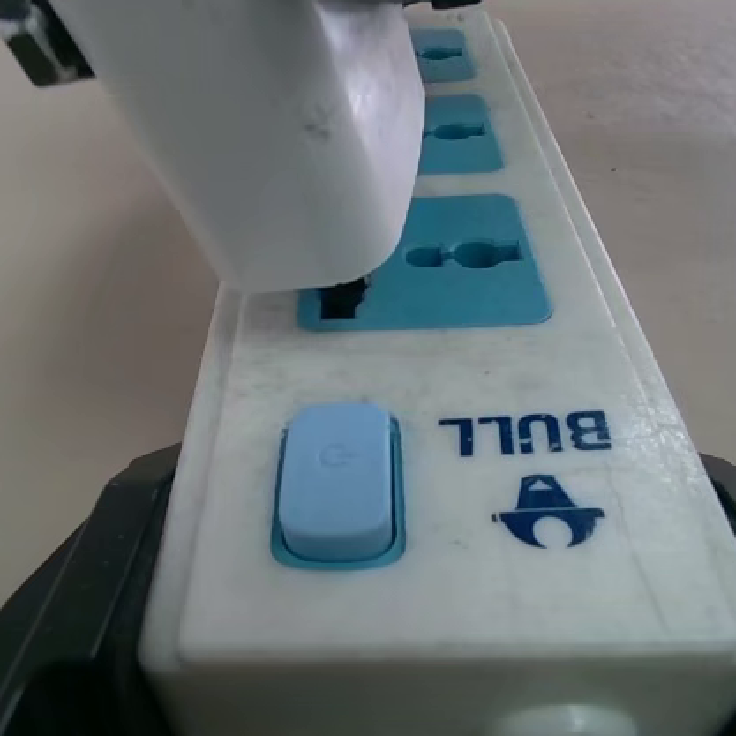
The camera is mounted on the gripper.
**A person stands opposite the camera, facing it. Is 'reach left from the long white power strip' the right advice for getting the blue switch?**
No.

**A lid slides in horizontally and hides the blue switch only after hiding the long white power strip. From which side of the image does it enter: left or right?**
Right.

